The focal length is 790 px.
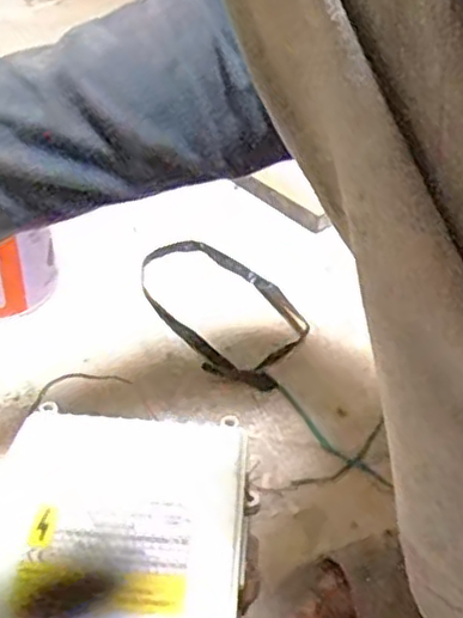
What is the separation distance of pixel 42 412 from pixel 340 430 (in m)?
0.202

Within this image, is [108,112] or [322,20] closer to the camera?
[322,20]

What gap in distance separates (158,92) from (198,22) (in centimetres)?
3.4

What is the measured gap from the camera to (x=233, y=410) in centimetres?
55.3

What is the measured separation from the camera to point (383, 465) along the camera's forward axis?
20.25 inches

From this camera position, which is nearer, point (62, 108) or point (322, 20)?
point (322, 20)

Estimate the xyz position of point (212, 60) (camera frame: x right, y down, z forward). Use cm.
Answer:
(-0.8, -10.6, 34.0)

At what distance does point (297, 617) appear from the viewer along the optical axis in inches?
16.12

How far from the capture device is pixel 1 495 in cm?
48.6

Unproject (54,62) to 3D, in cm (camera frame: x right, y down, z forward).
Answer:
(-7.5, -10.5, 33.7)

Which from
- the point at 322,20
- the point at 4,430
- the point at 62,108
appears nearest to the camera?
the point at 322,20

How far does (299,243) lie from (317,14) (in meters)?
0.582

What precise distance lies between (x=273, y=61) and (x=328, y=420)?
0.390m

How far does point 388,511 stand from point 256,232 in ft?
1.094

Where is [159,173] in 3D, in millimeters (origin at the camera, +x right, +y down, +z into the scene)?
(-33, -62, 365)

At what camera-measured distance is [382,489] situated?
501 millimetres

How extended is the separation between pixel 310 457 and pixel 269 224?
0.904 ft

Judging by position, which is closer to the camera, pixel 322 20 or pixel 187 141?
pixel 322 20

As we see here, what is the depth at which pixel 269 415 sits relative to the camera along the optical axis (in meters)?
0.548

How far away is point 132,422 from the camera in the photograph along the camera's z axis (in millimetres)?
471

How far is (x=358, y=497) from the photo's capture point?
495mm

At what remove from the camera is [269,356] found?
1.919ft

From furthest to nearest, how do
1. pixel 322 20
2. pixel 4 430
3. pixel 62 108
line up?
pixel 4 430, pixel 62 108, pixel 322 20
